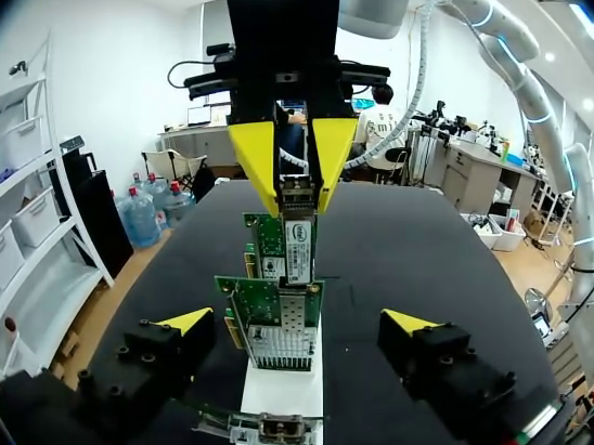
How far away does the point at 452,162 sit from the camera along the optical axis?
5.369 ft

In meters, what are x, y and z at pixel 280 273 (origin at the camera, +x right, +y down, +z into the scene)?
(-0.016, 0.050, 0.220)

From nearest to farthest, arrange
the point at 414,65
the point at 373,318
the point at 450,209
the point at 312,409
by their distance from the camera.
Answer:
the point at 312,409 → the point at 373,318 → the point at 450,209 → the point at 414,65

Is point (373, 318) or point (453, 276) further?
point (453, 276)

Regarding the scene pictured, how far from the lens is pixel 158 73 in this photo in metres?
1.880

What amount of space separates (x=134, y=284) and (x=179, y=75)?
3.164m

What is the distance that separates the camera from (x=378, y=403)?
6.61 inches

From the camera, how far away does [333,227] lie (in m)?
0.449

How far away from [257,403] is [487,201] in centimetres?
225.8

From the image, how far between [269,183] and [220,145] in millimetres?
3220

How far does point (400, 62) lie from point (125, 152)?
3.338m

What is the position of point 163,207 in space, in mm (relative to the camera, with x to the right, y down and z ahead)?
(-948, -113, 1418)

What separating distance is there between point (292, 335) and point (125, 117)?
246.7 cm

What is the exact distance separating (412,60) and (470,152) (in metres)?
1.611

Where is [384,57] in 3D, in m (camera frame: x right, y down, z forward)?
(1.104, -2.100, 2.182)

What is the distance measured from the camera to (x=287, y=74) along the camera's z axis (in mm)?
126

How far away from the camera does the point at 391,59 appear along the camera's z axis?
217.4 centimetres

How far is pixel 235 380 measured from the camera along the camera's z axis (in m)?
0.194

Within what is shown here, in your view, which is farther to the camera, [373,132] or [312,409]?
[373,132]

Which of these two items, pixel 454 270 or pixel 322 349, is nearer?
pixel 322 349

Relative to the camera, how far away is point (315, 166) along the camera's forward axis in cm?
9.6

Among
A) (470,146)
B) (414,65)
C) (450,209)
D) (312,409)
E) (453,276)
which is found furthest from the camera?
(414,65)

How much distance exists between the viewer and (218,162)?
3081 mm
